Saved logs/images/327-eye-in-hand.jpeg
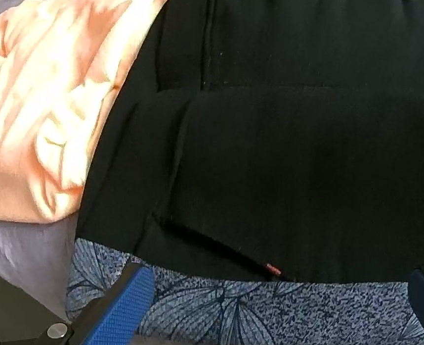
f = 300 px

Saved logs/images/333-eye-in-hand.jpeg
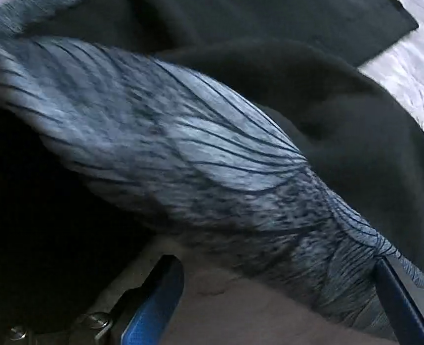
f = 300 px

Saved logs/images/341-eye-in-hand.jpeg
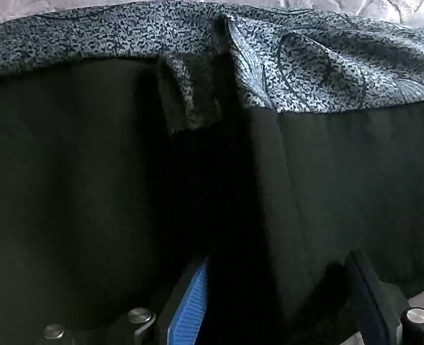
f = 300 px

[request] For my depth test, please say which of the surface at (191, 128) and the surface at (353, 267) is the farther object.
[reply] surface at (191, 128)
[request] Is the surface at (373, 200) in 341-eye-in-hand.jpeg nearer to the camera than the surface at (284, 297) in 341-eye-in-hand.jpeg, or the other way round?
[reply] surface at (284, 297) in 341-eye-in-hand.jpeg
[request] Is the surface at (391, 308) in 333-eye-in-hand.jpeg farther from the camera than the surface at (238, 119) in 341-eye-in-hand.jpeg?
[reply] No
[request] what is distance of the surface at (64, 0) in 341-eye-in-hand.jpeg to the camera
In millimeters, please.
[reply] 150
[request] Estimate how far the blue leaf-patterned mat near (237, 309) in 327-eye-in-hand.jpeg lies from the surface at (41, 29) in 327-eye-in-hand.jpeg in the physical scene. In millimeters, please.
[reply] 414
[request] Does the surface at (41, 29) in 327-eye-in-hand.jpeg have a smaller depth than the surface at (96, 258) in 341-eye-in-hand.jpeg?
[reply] No
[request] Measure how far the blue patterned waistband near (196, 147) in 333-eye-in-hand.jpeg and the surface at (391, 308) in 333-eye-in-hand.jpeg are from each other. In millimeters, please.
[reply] 81
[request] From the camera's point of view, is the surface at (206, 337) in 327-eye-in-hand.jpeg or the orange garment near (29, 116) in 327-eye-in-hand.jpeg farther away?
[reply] orange garment near (29, 116) in 327-eye-in-hand.jpeg
